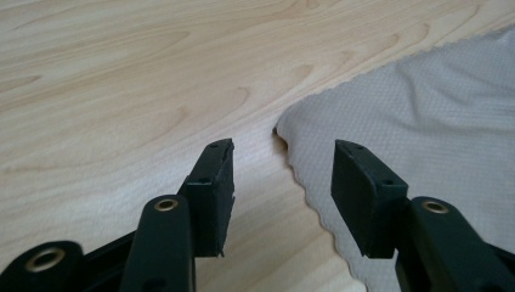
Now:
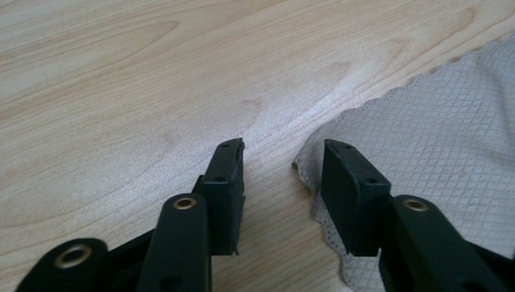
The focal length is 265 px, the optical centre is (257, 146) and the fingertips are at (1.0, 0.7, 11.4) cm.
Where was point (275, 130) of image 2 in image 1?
[259, 108]
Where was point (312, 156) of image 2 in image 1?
[285, 124]
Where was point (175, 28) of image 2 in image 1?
[187, 36]
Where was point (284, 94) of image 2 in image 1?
[266, 84]
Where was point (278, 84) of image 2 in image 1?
[262, 77]
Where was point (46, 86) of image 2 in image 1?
[90, 72]
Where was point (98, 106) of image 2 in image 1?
[130, 87]
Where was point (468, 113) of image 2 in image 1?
[389, 100]
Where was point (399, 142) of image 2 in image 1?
[344, 118]
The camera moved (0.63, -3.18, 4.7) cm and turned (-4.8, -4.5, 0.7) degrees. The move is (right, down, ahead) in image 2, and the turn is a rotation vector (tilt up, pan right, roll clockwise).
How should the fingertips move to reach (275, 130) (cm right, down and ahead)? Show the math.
Match in image 1: (259, 108)
Lens distortion: small
Without the rotation = (259, 108) rotated by (4.8, 4.5, -0.7) degrees = (279, 85)
Parallax in y = 85 − 130 = -45 px
Pixels from centre = 85 − 146 = -61 px
Depth = (focal length × move down − pixels from centre × move ahead) / parallax = (265 × (-3.18) − (-61) × 4.7) / (-45) = (-842.7 − (-286.7)) / (-45) = -556 / (-45) = 12.4 cm
Right of the camera = (x − centre x) × depth / focal length = (275 − 257) × 12.4 / 265 = 0.8 cm
Down from the camera = (y − centre y) × depth / focal length = (130 − 146) × 12.4 / 265 = -0.7 cm
From the fingertips = (right, down, depth) − fingertips = (0.8, -0.7, 12.4) − (1.0, 0.7, 11.4) = (-0.2, -1.4, 1.0) cm
Between the fingers? maybe
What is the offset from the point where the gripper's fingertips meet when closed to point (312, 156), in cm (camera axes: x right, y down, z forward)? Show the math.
Match in image 1: (285, 124)
Lens distortion: small
Without the rotation = (285, 124) rotated by (4.8, 4.5, -0.7) degrees = (306, 101)
Parallax in y = 101 − 156 = -55 px
Pixels from centre = 101 − 146 = -45 px
Depth = (focal length × move down − pixels from centre × move ahead) / parallax = (265 × (-3.18) − (-45) × 4.7) / (-55) = (-842.7 − (-211.5)) / (-55) = -631.2 / (-55) = 11.5 cm
Right of the camera = (x − centre x) × depth / focal length = (312 − 257) × 11.5 / 265 = 2.4 cm
Down from the camera = (y − centre y) × depth / focal length = (156 − 146) × 11.5 / 265 = 0.4 cm
From the fingertips = (right, down, depth) − fingertips = (2.4, 0.4, 11.5) − (1.0, 0.7, 11.4) = (1.4, -0.3, 0.1) cm
Between the fingers? yes
